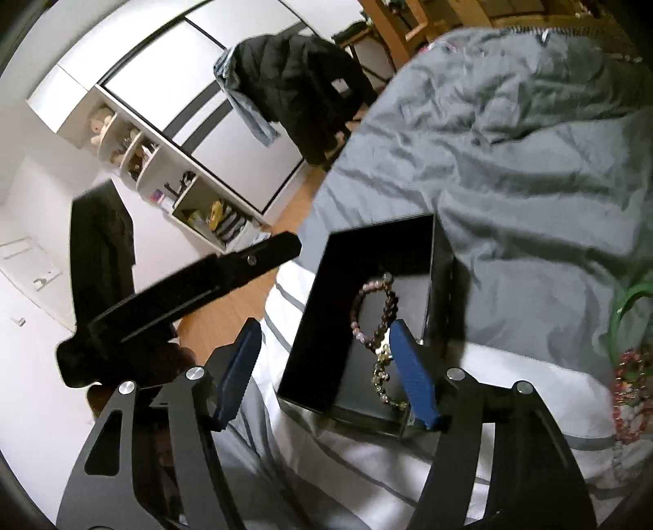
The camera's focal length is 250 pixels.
**Question:** Distance, the point at (285, 268) to the point at (298, 298)?
A. 12mm
B. 23mm
C. 86mm
D. 45mm
**Answer:** C

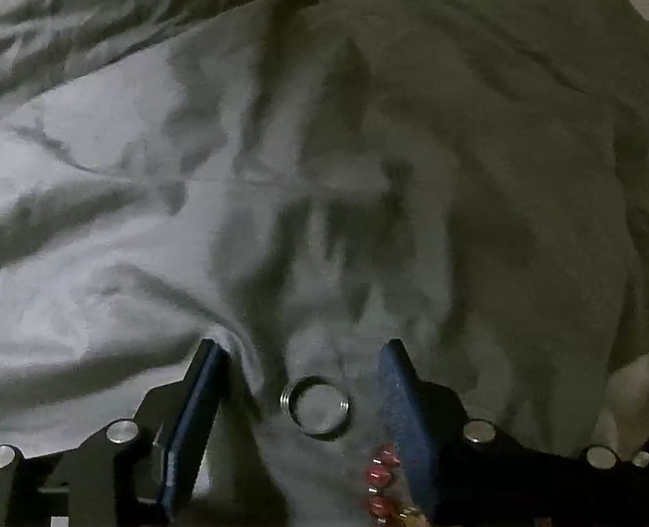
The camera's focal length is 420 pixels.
**Question:** Distance, the point at (234, 111) to the point at (225, 515)?
A. 92mm
B. 181mm
**Answer:** B

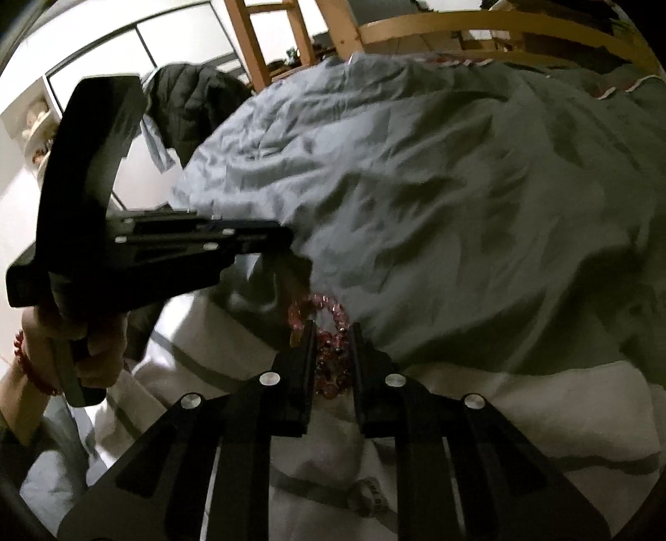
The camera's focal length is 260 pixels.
**Question:** Distance, the point at (223, 231) to the point at (483, 374)?
A. 150mm
B. 568mm
C. 292mm
**Answer:** A

